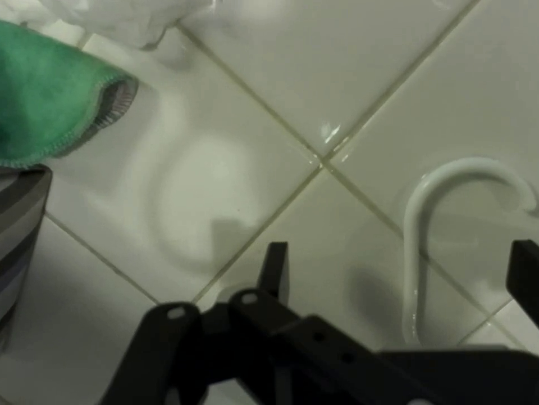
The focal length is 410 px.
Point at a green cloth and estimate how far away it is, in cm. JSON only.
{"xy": [48, 93], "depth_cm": 17.2}
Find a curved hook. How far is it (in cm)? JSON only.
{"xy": [487, 166], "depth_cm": 18.1}
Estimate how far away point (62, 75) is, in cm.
17.0
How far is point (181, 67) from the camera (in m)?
0.18
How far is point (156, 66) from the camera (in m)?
0.18
